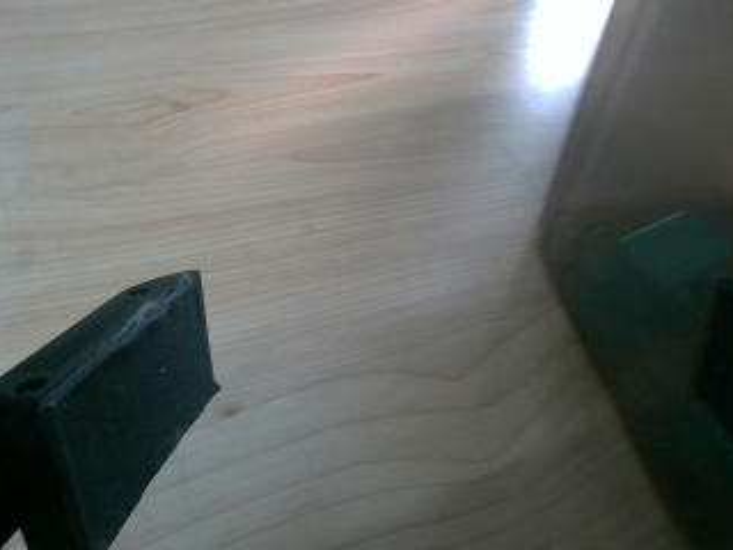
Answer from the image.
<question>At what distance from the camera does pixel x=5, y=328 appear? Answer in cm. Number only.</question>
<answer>15.3</answer>
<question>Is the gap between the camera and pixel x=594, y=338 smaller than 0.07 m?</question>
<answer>no</answer>
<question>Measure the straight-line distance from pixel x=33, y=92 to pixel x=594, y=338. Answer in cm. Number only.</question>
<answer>24.3</answer>
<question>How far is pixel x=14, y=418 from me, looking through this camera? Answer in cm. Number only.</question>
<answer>5.7</answer>
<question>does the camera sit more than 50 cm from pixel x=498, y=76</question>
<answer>no</answer>
